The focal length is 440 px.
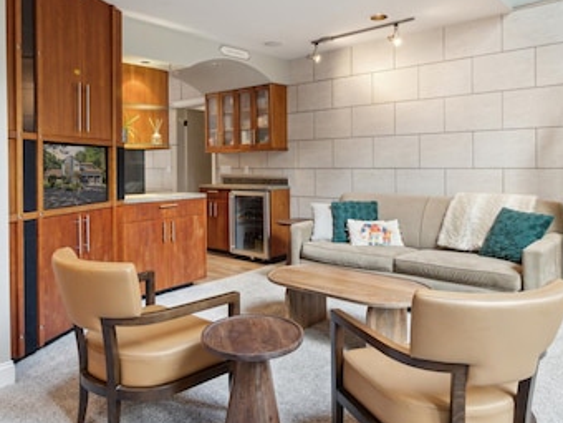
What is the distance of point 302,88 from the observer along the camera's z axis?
5.59 m

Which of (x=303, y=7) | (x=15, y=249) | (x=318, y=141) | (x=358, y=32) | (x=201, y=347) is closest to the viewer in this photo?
(x=201, y=347)

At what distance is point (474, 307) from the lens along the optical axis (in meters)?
1.33

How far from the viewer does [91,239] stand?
3.40 meters

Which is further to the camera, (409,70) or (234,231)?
(234,231)

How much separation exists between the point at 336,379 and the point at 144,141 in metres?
3.48

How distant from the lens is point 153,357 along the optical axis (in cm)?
193

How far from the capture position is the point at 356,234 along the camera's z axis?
4321 millimetres

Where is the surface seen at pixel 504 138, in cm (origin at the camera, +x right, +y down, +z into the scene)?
(206, -69, 408)

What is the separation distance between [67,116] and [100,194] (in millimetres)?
711

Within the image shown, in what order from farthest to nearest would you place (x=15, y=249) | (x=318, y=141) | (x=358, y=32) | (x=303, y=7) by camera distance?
(x=318, y=141) → (x=358, y=32) → (x=303, y=7) → (x=15, y=249)

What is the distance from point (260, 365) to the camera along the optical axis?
1.84 metres

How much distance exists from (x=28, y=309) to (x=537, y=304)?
2848 millimetres

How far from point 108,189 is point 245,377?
2.34 metres

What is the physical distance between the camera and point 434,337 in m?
1.41

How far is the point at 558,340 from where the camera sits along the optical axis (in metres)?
3.19

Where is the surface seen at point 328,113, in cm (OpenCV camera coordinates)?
(57, -122, 536)

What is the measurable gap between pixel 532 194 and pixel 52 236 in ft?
12.9

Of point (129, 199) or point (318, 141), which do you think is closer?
point (129, 199)

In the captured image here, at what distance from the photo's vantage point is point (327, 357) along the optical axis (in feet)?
9.61

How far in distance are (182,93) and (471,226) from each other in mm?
5116

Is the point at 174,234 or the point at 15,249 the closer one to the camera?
the point at 15,249

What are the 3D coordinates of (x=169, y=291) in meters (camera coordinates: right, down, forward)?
(-1.10, 0.76, 4.42)
